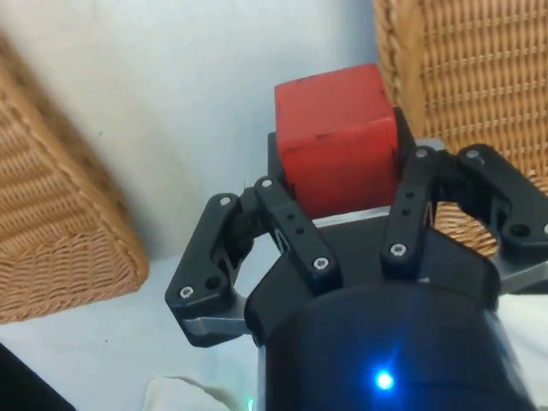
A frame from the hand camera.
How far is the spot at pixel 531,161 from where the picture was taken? 38.7 cm
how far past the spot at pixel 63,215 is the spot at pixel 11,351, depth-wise 17.1 cm
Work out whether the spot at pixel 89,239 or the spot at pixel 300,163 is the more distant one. The spot at pixel 89,239
